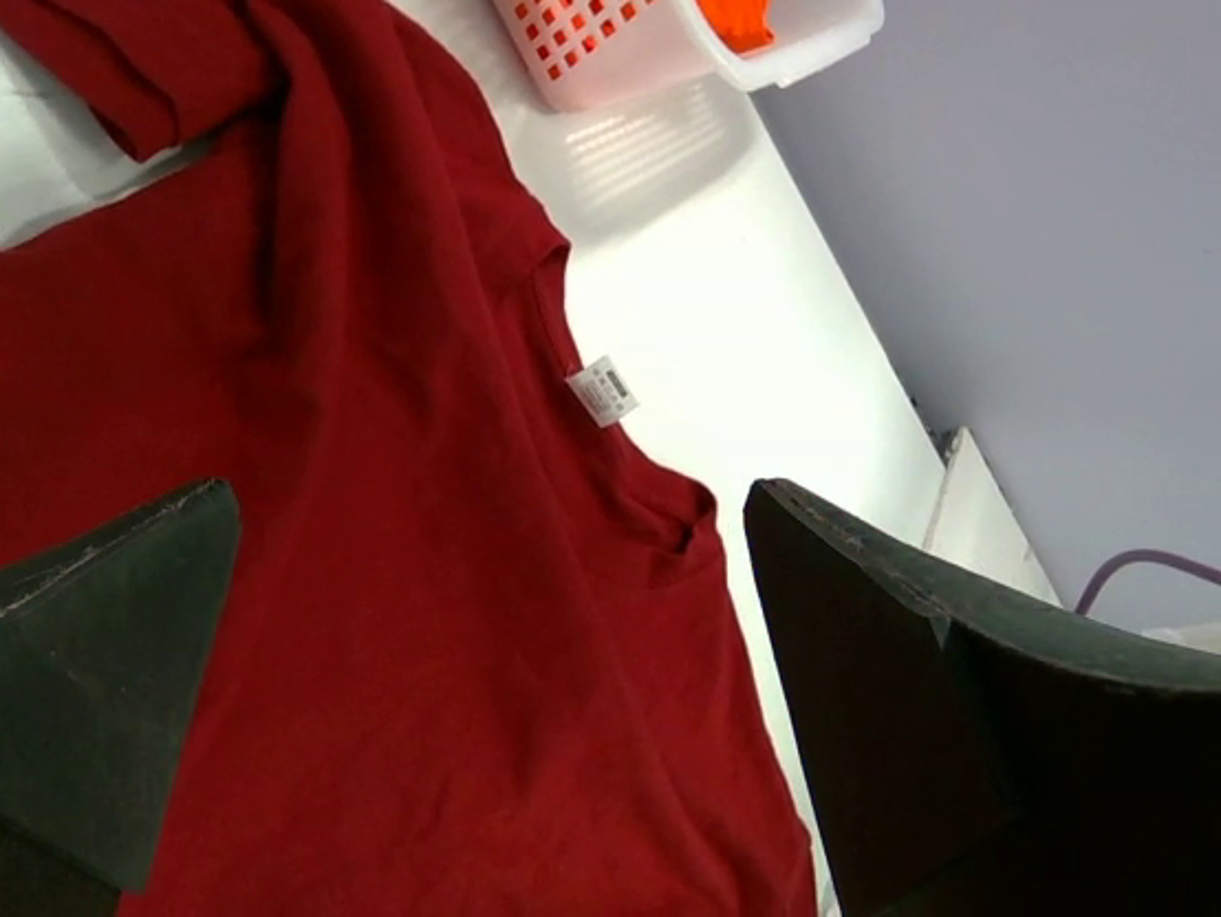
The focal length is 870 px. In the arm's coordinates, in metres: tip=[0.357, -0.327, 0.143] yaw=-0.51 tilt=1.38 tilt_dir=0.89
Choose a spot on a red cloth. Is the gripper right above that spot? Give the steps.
Red cloth: pixel (479, 702)
Going straight down, the gripper lands at: (195, 602)
Gap right in the picture ≈ 0.104 m
Gap up in the picture ≈ -0.018 m
Picture right, in the arm's axes = (cos(yaw), sin(yaw)) = (cos(-0.51), sin(-0.51)) = (0.873, -0.488)
Picture up, in the arm's axes = (-sin(yaw), cos(yaw)) = (0.488, 0.873)
Move = gap right · picture right + gap up · picture up = 0.104 · (0.873, -0.488) + (-0.018) · (0.488, 0.873) = (0.082, -0.066) m
New position = tip + move = (0.357, -0.327) + (0.082, -0.066) = (0.439, -0.393) m
Distance to move = √(0.082² + (-0.066)²) = 0.105 m
Lined up (within 0.02 m)? 0.105 ≥ 0.02, so no
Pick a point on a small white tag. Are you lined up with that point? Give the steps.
Small white tag: pixel (600, 389)
Going straight down, the gripper lands at: (195, 602)
Gap right in the picture ≈ 0.146 m
Gap up in the picture ≈ 0.103 m
Picture right, in the arm's axes = (cos(yaw), sin(yaw)) = (cos(-0.51), sin(-0.51)) = (0.873, -0.488)
Picture up, in the arm's axes = (-sin(yaw), cos(yaw)) = (0.488, 0.873)
Move = gap right · picture right + gap up · picture up = 0.146 · (0.873, -0.488) + 0.103 · (0.488, 0.873) = (0.178, 0.019) m
New position = tip + move = (0.357, -0.327) + (0.178, 0.019) = (0.535, -0.308) m
Distance to move = √(0.178² + 0.019²) = 0.179 m
Lined up (within 0.02 m)? 0.179 ≥ 0.02, so no
